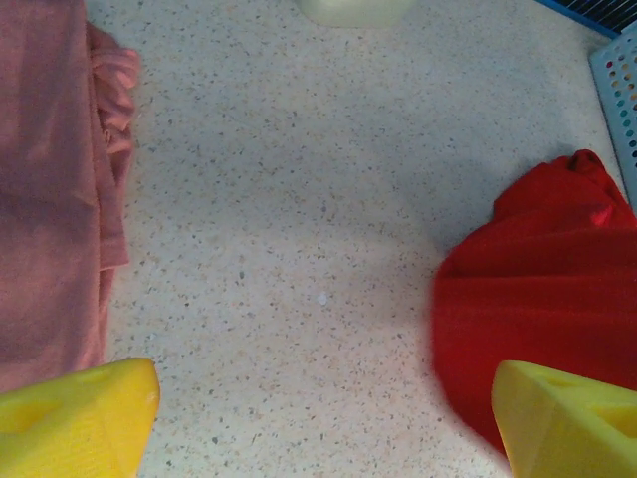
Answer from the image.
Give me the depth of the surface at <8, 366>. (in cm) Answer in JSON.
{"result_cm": 19.1}

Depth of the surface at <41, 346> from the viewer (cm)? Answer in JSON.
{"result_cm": 20.0}

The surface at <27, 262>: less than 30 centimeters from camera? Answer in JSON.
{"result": true}

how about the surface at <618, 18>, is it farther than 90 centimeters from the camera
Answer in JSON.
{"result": false}

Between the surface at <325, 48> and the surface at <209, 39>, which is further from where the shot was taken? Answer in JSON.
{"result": "surface at <325, 48>"}

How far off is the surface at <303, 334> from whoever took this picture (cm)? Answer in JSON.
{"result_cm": 27.8}

